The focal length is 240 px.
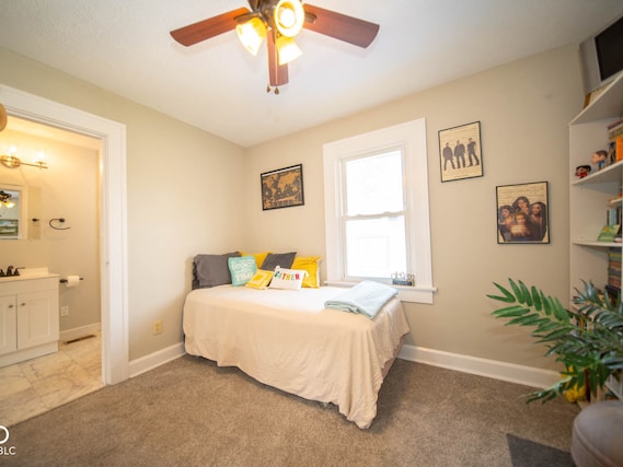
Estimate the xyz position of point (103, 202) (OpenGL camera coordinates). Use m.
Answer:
(-1.79, 0.26, -1.96)

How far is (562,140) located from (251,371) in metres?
2.94

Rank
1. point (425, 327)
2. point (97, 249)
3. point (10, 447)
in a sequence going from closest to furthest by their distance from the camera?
point (10, 447), point (425, 327), point (97, 249)

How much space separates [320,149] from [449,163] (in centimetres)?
134

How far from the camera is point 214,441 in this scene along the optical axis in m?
1.38

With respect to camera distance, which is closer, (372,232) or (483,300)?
(483,300)

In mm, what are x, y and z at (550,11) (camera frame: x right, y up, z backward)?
(1447, 1359, -1571)

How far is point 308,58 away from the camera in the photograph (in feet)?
5.94

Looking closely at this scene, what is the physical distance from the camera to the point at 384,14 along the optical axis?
4.94 feet

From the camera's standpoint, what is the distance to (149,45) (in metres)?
1.59

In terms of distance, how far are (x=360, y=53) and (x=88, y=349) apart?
3.99 metres

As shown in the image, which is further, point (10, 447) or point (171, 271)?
point (171, 271)

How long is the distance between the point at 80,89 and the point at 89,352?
2633 millimetres

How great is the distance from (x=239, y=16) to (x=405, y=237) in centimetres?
211

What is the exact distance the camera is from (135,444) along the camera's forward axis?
1.34 metres

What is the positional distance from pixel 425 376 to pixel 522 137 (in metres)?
2.07

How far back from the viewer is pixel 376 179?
103 inches

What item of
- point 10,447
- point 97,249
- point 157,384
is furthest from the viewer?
point 97,249

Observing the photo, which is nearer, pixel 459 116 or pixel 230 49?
pixel 230 49

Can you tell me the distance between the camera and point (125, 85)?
78.0 inches

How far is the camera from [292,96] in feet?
7.47

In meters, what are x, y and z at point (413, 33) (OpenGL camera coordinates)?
(0.67, 1.33, -1.65)

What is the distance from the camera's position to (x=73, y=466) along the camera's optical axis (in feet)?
3.91
